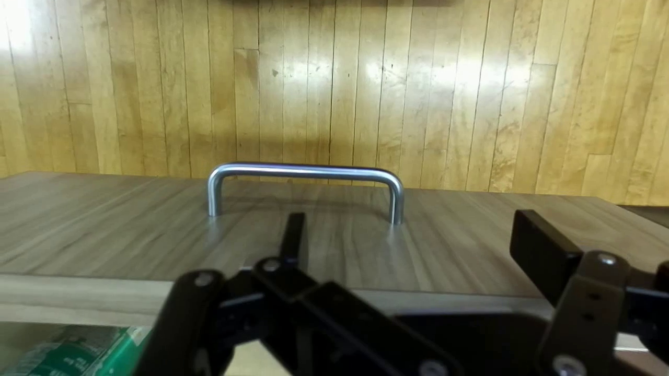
### From where this photo was taken, how far away is pixel 203,161?
Options: 154.9 cm | 94.8 cm | 252.9 cm
94.8 cm

### I'd like the distance from the camera to pixel 405,169.
Options: 24.5 cm | 48.5 cm | 95.8 cm
95.8 cm

### What's the range from the camera to pixel 84,133?
Options: 162.5 cm | 498.9 cm | 92.7 cm | 284.7 cm
92.7 cm

